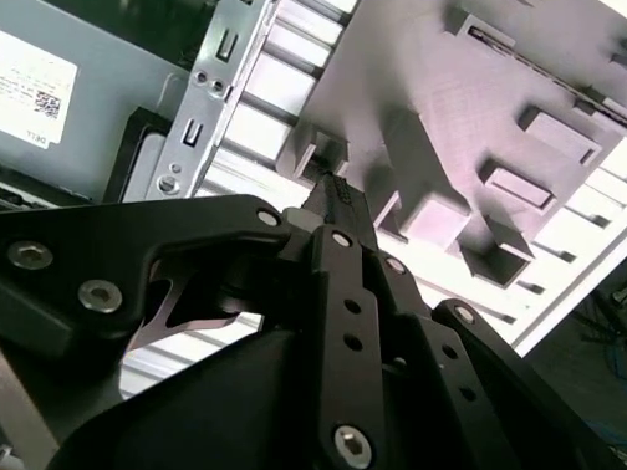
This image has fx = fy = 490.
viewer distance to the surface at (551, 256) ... 43.0 centimeters
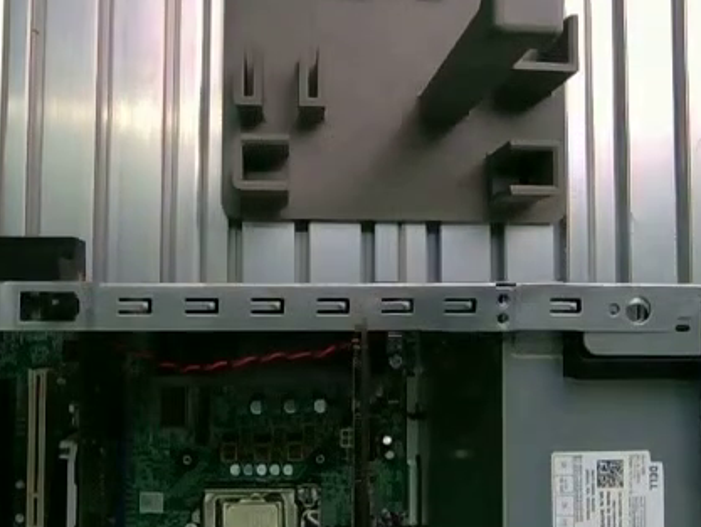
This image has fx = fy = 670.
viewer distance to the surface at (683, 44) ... 43.2 centimeters
